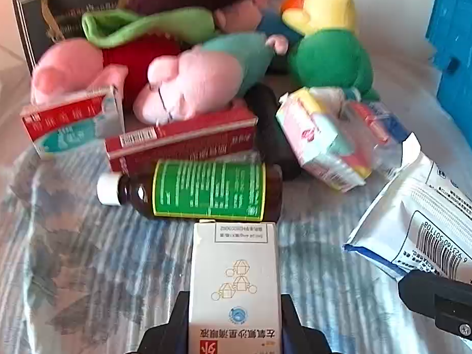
The true width of the bottle at (182, 189) is 4.2 cm.
The range from the camera to the bottle at (182, 189) is 22.3 cm.
